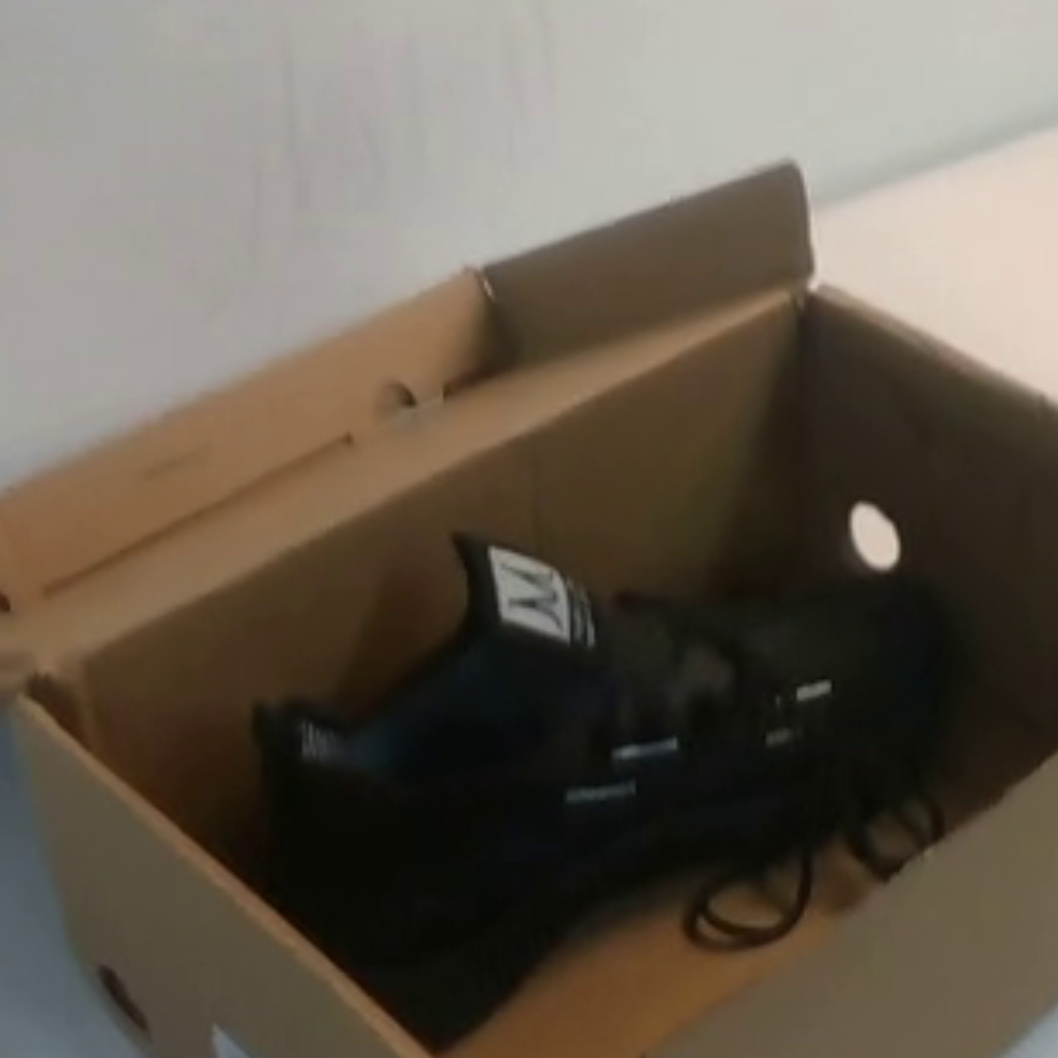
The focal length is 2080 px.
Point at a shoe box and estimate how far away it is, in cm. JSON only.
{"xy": [637, 403], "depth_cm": 68.4}
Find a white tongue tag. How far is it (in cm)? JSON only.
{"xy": [537, 602], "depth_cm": 61.1}
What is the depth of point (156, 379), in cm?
84.8
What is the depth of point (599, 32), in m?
0.87
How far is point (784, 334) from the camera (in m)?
0.72
